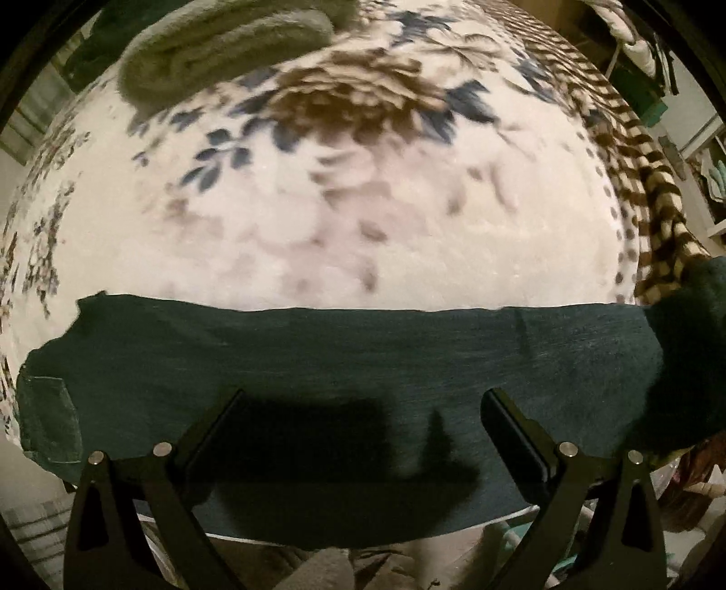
> Estimate how far from the lens the point at 272,311 is. Give it in millimeters. Number only.
157
> How far are the point at 444,127 and the point at 249,294 from each other in millimeters? Number only.
176
> Depth check: which is nearer the camera, the point at 587,394 or the point at 444,127?
point at 587,394
> Depth estimate for the point at 333,163, please. Give it in millimeters. Number only.
163
